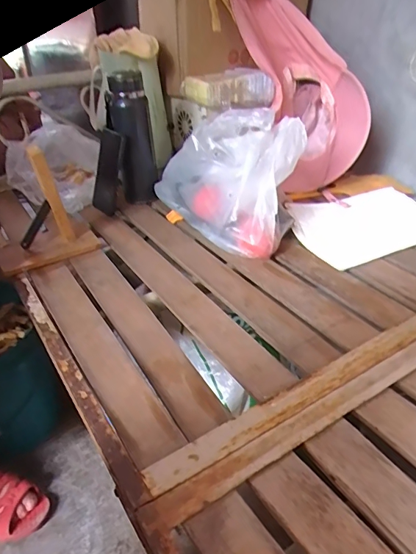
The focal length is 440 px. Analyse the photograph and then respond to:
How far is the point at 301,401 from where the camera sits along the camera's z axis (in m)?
0.51

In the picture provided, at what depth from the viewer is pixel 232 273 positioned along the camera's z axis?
2.351ft

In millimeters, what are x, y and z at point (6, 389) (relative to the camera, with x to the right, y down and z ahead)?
(-341, 190, 745)

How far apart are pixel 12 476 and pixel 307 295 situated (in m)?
0.61

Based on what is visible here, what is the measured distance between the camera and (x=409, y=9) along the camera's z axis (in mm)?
1024

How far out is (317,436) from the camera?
0.47 meters

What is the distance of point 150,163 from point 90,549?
0.77 meters

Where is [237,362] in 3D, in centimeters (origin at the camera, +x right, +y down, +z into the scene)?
(3.9, 11.3, 58.0)

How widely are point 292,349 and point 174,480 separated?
0.24 meters

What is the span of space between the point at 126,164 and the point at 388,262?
56.5 centimetres

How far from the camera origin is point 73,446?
2.907ft

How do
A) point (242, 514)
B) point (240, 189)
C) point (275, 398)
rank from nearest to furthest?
point (242, 514), point (275, 398), point (240, 189)

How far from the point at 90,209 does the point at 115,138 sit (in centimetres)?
16.5

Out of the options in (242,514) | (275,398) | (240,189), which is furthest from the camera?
(240,189)

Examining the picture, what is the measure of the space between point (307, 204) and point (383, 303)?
31.6 centimetres

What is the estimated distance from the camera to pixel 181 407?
1.678 feet

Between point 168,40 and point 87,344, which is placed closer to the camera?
point 87,344

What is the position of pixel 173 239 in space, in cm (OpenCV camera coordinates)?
(-6.6, -7.2, 85.0)

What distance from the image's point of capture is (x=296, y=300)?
0.67 meters

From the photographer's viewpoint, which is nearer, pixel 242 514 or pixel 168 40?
pixel 242 514

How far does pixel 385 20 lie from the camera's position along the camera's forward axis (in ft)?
3.45

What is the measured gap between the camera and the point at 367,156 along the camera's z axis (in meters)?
1.15

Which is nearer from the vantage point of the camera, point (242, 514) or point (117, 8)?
point (242, 514)
